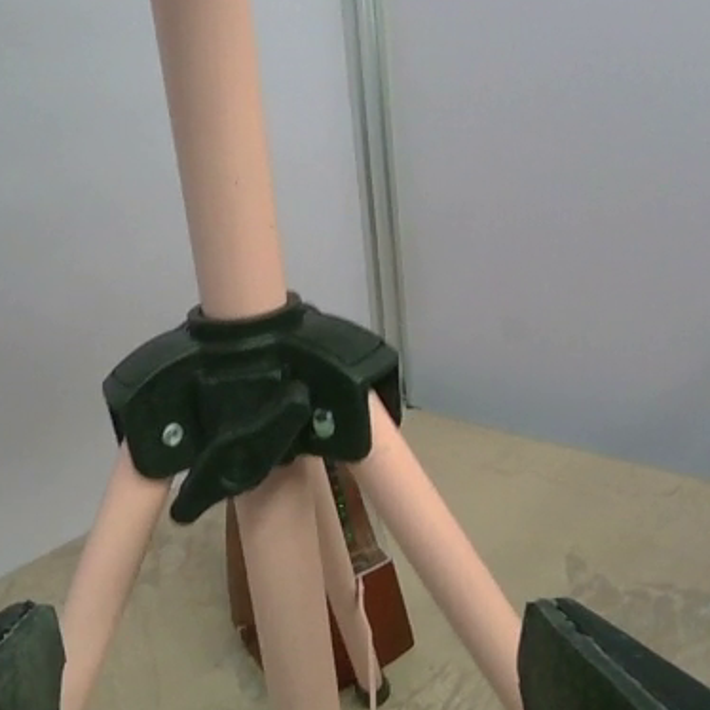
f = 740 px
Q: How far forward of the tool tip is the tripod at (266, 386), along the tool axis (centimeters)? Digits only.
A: 6.3
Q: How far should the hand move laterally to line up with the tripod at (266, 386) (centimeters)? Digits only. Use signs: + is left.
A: 0.4
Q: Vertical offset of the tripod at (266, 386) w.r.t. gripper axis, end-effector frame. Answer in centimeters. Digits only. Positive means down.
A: -0.7
